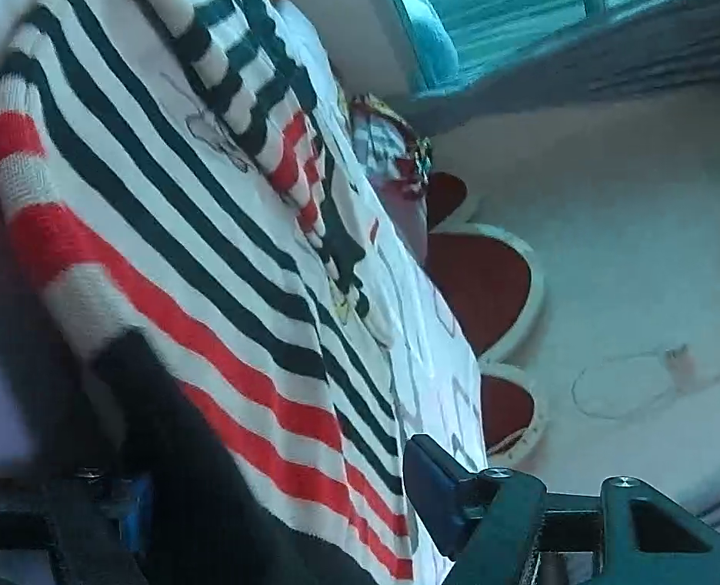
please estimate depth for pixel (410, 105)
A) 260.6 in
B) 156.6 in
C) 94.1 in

C

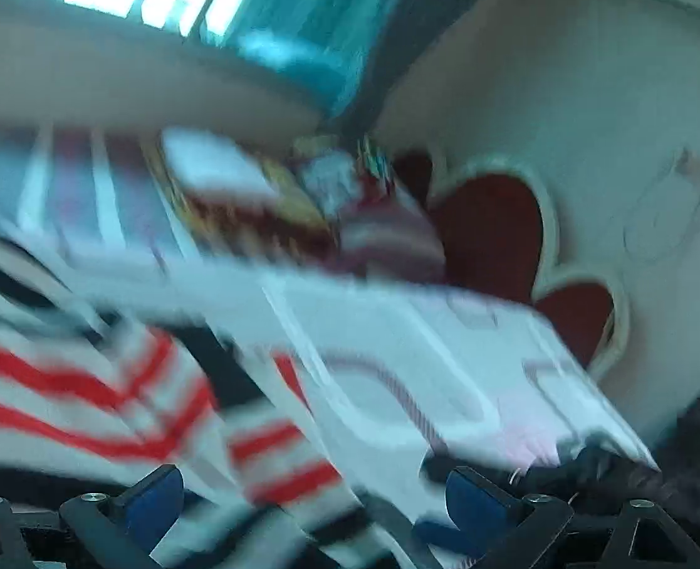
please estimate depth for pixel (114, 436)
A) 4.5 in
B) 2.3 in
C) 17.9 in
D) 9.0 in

D

